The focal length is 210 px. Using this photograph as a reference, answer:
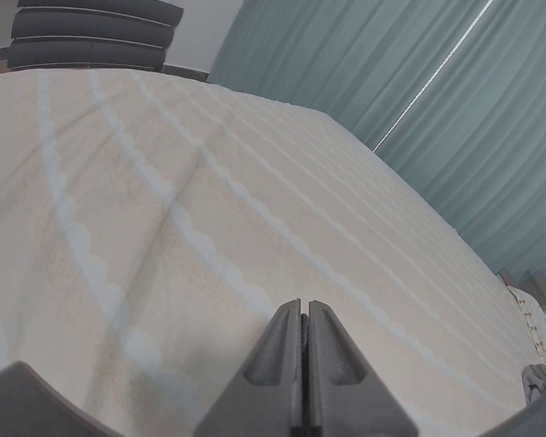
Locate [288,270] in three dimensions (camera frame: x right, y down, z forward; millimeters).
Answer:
(13, 46, 181)

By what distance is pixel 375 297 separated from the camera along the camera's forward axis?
0.676ft

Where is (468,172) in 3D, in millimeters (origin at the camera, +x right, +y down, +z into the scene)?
(1173, -263, 882)

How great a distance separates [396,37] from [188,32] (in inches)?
61.37

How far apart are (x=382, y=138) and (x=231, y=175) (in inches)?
49.04

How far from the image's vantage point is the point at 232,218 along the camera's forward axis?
0.626 feet

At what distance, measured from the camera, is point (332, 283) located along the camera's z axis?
0.194m

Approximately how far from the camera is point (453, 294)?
0.303 m

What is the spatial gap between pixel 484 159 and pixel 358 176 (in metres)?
1.102

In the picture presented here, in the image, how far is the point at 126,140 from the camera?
18.6 centimetres

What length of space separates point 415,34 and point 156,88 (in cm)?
143.8

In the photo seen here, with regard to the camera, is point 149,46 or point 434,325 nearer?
point 434,325

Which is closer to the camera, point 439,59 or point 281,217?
point 281,217

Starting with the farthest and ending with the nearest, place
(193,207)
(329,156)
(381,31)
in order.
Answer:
(381,31), (329,156), (193,207)

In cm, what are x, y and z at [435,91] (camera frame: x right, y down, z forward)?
(93.4, -74.5, 83.6)

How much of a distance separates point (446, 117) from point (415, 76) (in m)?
0.316

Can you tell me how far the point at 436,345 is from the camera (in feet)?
0.620

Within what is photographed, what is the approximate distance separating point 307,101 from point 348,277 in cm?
145.3

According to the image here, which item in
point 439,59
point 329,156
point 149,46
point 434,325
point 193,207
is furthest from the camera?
point 149,46

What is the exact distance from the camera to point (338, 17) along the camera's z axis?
966 mm

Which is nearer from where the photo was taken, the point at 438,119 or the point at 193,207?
the point at 193,207

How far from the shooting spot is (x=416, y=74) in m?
0.864

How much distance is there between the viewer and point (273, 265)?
6.97 inches
